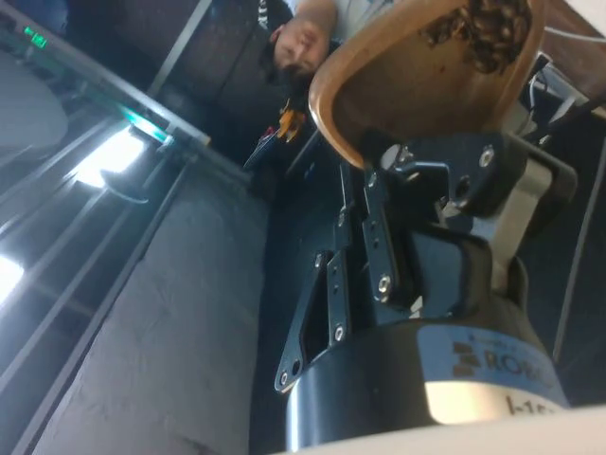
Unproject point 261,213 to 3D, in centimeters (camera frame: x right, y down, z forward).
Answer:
(-36.0, -20.0, 478.4)

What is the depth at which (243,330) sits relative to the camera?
3248 mm

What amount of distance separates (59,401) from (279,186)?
317.0 cm

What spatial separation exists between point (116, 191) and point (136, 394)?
1548 millimetres

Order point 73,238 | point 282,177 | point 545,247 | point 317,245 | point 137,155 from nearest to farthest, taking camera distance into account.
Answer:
point 545,247 → point 73,238 → point 317,245 → point 137,155 → point 282,177

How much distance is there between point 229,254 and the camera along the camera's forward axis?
12.622 feet

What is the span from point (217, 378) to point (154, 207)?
1.39m

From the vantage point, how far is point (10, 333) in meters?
2.19

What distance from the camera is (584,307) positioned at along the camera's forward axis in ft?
4.46

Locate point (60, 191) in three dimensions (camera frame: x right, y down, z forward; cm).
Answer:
(-133.9, -25.6, 317.3)

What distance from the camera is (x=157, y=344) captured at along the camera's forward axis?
2.67 meters

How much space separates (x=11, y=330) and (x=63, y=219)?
92.5 cm

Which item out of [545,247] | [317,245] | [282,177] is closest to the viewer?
[545,247]

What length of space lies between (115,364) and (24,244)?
752 mm

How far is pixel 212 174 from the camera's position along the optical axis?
4728 millimetres

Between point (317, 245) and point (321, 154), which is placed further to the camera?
point (321, 154)

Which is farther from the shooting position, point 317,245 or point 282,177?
point 282,177

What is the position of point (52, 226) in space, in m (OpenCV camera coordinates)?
(-1.263, -0.059, 2.903)

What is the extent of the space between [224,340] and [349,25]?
1.80m

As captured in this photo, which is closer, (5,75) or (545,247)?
(545,247)

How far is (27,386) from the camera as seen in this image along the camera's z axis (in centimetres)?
205.8

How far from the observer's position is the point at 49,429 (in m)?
1.97

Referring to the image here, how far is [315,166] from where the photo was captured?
4.44 m
